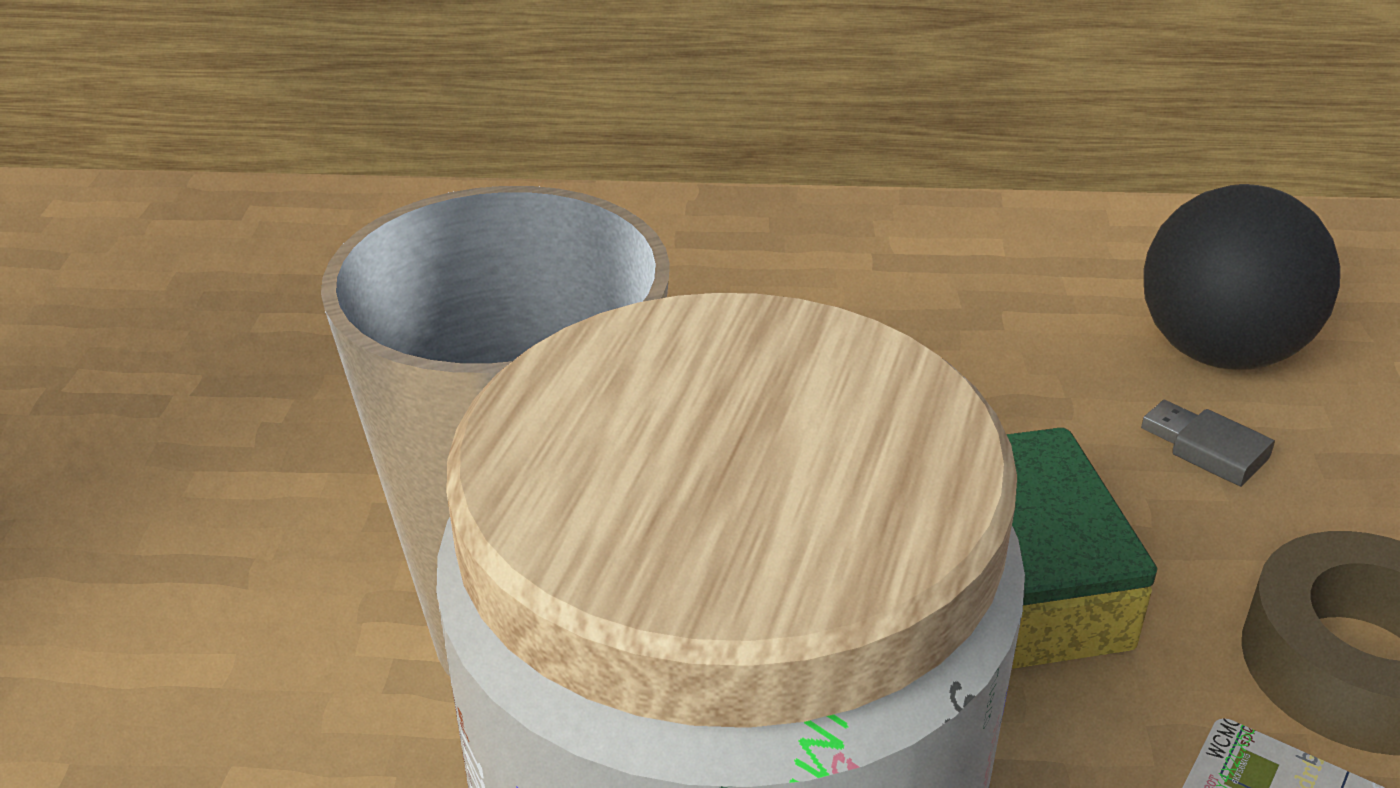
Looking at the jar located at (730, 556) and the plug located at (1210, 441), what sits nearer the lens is the jar.
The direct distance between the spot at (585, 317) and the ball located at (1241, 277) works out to 0.200 m.
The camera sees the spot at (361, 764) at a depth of 0.330 m.
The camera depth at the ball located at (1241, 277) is 0.414 m.
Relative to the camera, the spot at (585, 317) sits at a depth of 0.336 m.
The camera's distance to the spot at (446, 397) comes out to 0.275 m.
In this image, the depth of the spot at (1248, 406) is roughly 0.435 m.
